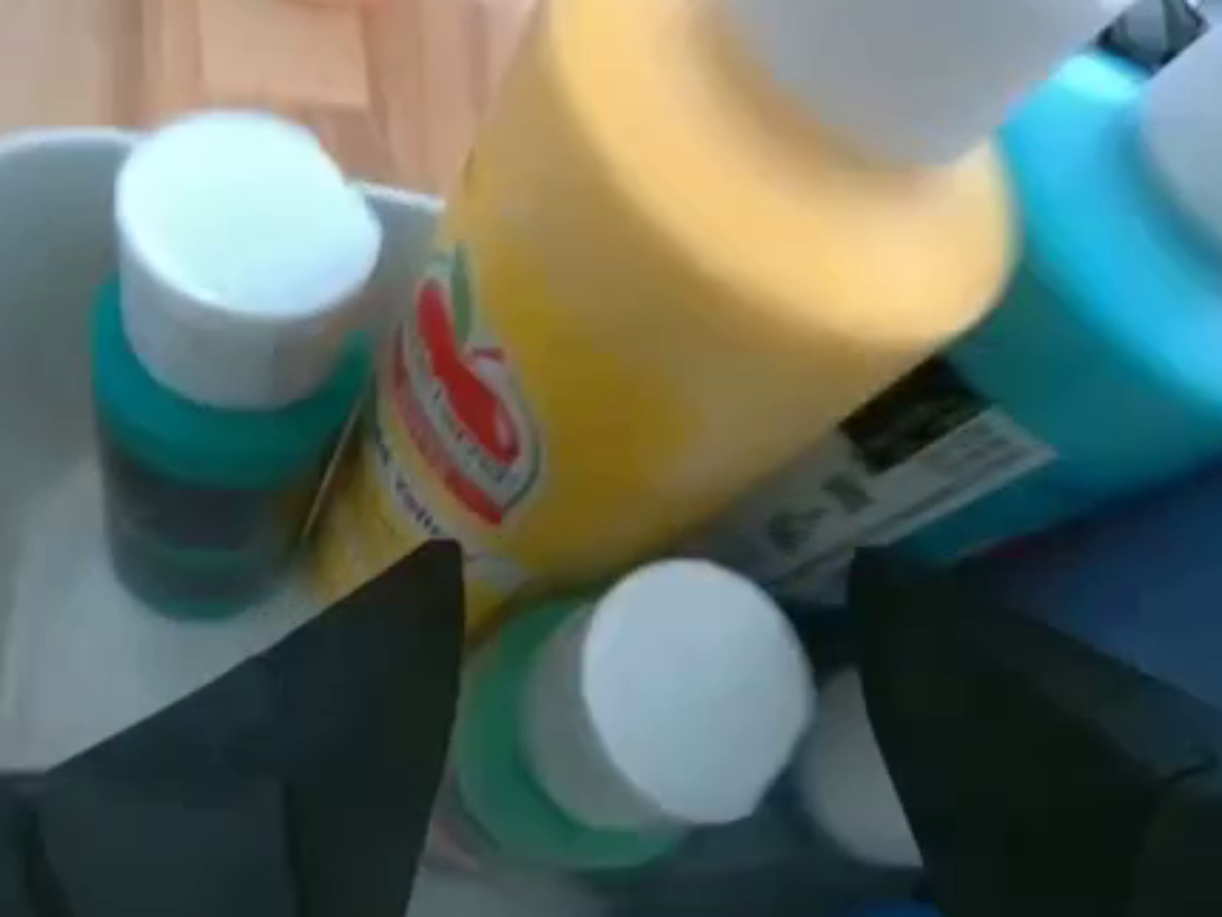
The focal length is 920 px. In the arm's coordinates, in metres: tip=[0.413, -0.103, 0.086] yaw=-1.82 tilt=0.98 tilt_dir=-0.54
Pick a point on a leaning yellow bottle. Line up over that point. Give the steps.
Leaning yellow bottle: pixel (710, 314)
Going straight down, the gripper lands at: (674, 617)
Error right in the picture ≈ -0.018 m, ignoring height (the point only appears right of the landing spot because of the viewpoint)
Error up in the picture ≈ 0.007 m
Picture right, in the arm's axes = (cos(yaw), sin(yaw)) = (cos(-1.82), sin(-1.82)) = (-0.247, -0.969)
Picture up, in the arm's axes = (-sin(yaw), cos(yaw)) = (0.969, -0.247)
Move = error right × picture right + error up × picture up = -0.018 × (-0.247, -0.969) + 0.007 × (0.969, -0.247) = (0.011, 0.016) m
Goal = tip + move = (0.413, -0.103) + (0.011, 0.016) = (0.424, -0.087) m
Distance to move = √(0.011² + 0.016²) = 0.019 m
Already lined up (within 0.02 m)? 0.019 < 0.02, so yes
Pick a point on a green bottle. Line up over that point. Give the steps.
Green bottle: pixel (622, 710)
Going straight down, the gripper lands at: (674, 617)
Error right in the picture ≈ -0.010 m
Error up in the picture ≈ -0.014 m
Picture right, in the arm's axes = (cos(yaw), sin(yaw)) = (cos(-1.82), sin(-1.82)) = (-0.247, -0.969)
Picture up, in the arm's axes = (-sin(yaw), cos(yaw)) = (0.969, -0.247)
Move = error right × picture right + error up × picture up = -0.010 × (-0.247, -0.969) + (-0.014) × (0.969, -0.247) = (-0.011, 0.013) m
Goal = tip + move = (0.413, -0.103) + (-0.011, 0.013) = (0.402, -0.090) m
Distance to move = √((-0.011)² + 0.013²) = 0.017 m
Already lined up (within 0.02 m)? 0.017 < 0.02, so yes
